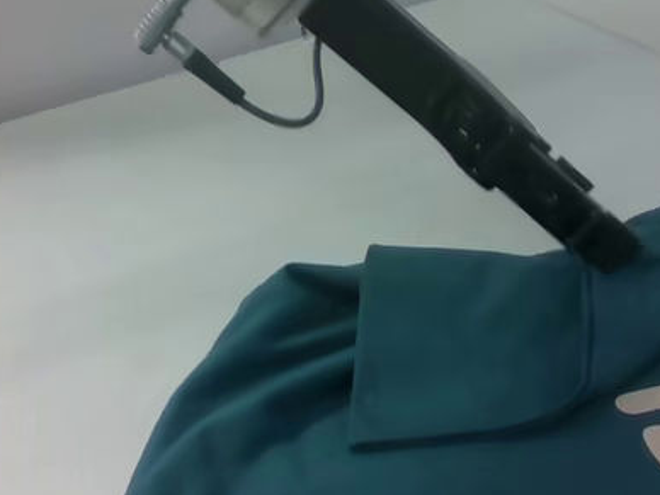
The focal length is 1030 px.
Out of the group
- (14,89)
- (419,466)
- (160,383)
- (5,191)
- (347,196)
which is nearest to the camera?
(419,466)

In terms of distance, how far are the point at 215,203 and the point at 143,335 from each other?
5.24 inches

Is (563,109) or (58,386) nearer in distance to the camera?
(58,386)

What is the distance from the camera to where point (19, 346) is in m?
0.53

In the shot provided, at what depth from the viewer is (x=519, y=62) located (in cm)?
72.8

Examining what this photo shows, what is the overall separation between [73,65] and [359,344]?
0.46 m

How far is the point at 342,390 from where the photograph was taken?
17.51 inches

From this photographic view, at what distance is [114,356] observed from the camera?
0.51m

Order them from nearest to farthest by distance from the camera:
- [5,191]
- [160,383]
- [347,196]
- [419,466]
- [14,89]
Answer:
[419,466]
[160,383]
[347,196]
[5,191]
[14,89]

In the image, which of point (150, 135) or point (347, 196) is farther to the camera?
point (150, 135)

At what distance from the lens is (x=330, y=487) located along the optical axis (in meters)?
0.40

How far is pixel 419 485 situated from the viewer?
0.39 metres

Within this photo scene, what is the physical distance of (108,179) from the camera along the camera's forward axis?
68.5 centimetres

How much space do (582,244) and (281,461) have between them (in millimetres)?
154

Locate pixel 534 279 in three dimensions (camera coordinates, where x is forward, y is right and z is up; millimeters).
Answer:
(465, 93, -15)

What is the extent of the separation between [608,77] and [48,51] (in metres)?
0.42

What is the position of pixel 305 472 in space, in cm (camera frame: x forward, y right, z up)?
(40.5, -1.0, -8.8)

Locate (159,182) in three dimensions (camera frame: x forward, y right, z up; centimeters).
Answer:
(66.7, -11.0, 4.2)

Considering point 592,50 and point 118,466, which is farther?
point 592,50

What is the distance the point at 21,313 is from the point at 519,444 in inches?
11.38

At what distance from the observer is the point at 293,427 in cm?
42.9

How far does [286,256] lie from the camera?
0.56 meters

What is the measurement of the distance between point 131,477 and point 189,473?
1.24 inches
